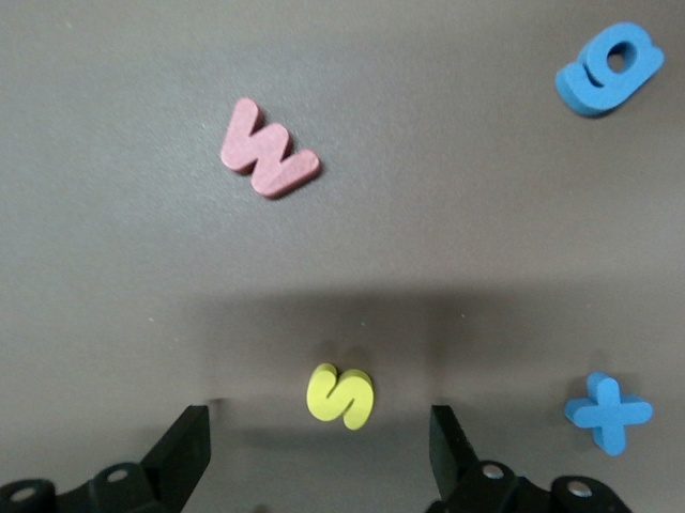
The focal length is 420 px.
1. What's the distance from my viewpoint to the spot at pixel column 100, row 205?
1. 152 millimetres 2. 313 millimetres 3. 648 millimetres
1
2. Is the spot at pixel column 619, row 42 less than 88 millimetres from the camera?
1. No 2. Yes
1
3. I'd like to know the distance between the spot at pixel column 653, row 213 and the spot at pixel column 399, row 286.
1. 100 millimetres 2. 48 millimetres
1
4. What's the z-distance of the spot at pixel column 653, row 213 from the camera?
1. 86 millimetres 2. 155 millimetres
2
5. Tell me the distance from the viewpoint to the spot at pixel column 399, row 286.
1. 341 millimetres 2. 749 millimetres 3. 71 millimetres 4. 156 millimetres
4
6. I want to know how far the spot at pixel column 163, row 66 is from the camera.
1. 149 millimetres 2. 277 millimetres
1
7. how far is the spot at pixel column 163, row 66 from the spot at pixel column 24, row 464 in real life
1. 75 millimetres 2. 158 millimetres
2
